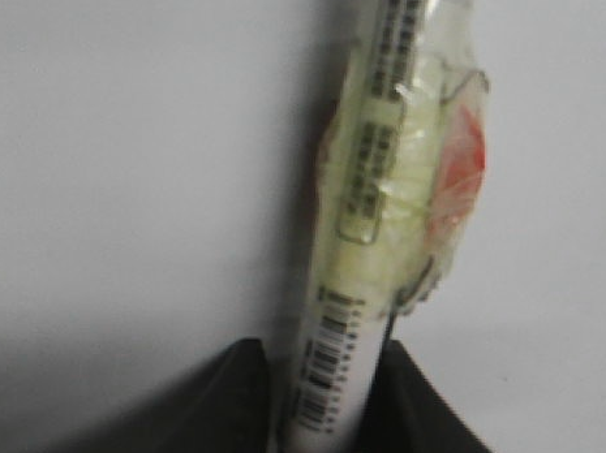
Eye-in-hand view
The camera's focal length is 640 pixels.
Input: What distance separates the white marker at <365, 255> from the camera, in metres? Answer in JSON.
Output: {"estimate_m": 0.091}
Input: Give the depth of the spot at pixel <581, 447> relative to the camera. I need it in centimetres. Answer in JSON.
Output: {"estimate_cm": 15.1}
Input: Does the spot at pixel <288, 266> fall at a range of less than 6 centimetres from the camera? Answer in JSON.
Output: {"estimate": false}
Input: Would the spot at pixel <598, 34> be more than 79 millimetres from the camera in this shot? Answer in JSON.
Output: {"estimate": true}
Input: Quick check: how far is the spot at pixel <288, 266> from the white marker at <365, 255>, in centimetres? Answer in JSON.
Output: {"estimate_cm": 2.4}
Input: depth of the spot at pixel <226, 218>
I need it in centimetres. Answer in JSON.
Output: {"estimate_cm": 10.6}
